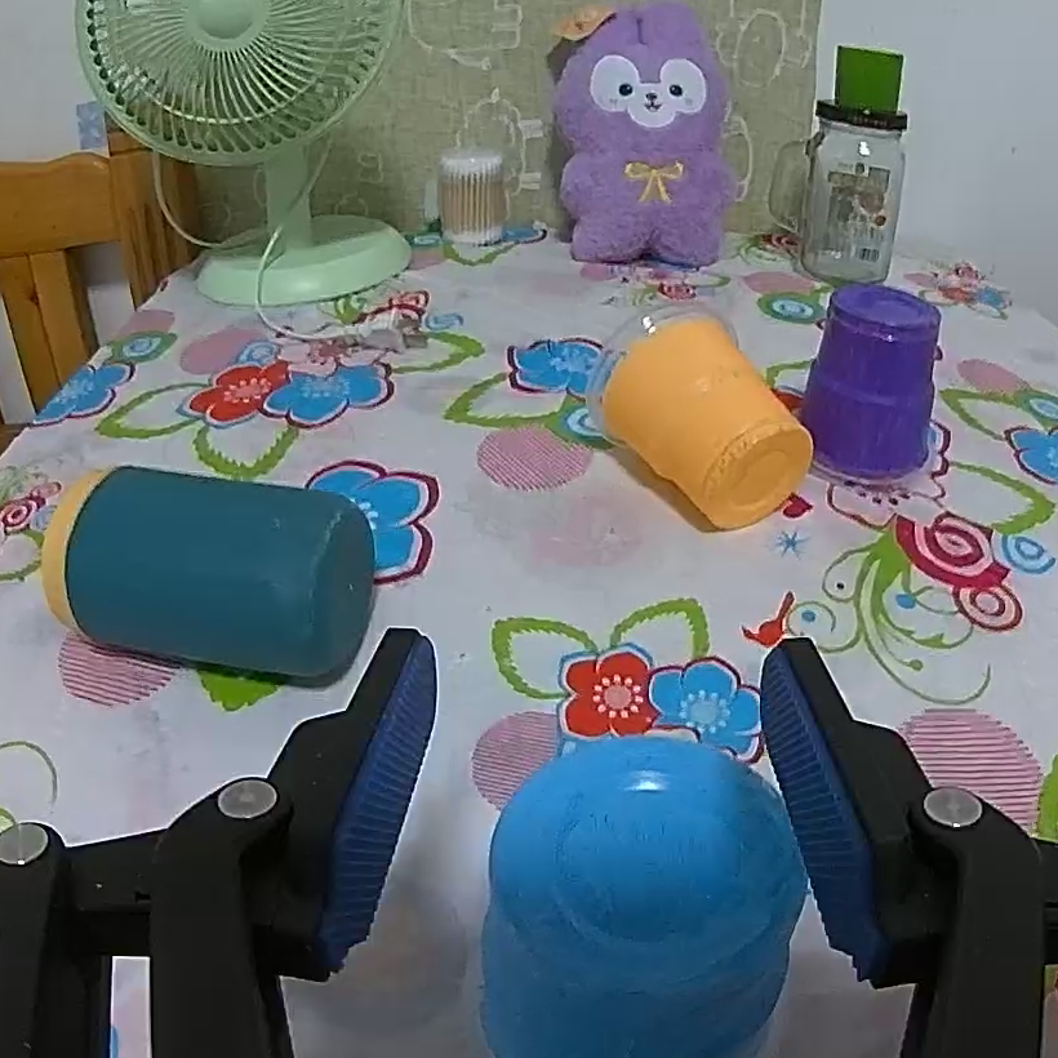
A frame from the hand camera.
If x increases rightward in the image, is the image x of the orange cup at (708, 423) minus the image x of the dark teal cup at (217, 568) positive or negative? Positive
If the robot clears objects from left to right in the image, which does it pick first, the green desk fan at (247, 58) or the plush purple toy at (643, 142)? The green desk fan
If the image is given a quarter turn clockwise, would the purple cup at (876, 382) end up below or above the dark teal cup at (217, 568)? Below
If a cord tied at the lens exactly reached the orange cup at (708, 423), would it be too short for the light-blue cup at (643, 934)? No
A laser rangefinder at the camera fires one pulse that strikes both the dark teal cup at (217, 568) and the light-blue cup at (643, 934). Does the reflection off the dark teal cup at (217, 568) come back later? Yes
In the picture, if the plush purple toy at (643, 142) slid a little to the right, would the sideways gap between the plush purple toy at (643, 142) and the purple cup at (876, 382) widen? No
